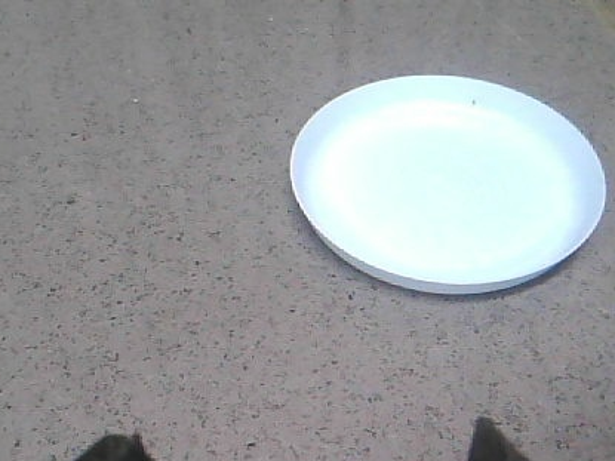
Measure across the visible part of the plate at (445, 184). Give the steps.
Physical size ≈ 18.1 cm
Edge pixels: (292, 184), (605, 184)
Size in pixels = 605 - 292 = 313 px
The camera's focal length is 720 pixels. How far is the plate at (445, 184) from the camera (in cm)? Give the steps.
Depth = focal length × physical size / size in pixels = 720 × 18.1 / 313 = 41.6 cm
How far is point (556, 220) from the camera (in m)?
0.421
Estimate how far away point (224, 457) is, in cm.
33.5
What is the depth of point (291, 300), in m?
0.391
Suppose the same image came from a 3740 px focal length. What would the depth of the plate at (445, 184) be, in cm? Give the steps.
Depth = focal length × physical size / size in pixels = 3740 × 18.1 / 313 = 216.3 cm
